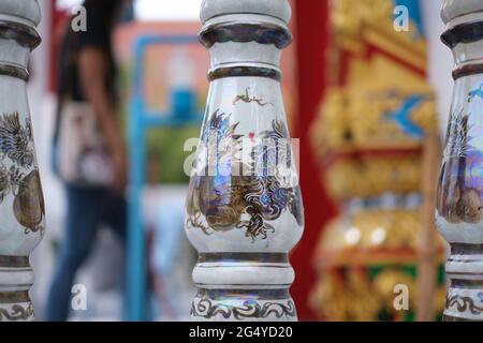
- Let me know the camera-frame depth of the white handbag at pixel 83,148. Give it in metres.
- 4.754 metres
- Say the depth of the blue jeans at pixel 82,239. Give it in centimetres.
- 438.2 centimetres
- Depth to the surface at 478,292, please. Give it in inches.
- 81.0 inches
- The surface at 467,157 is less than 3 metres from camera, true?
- yes
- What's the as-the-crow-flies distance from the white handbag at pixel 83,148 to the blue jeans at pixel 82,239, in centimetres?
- 53.3 centimetres
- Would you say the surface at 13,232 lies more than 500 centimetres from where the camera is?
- no
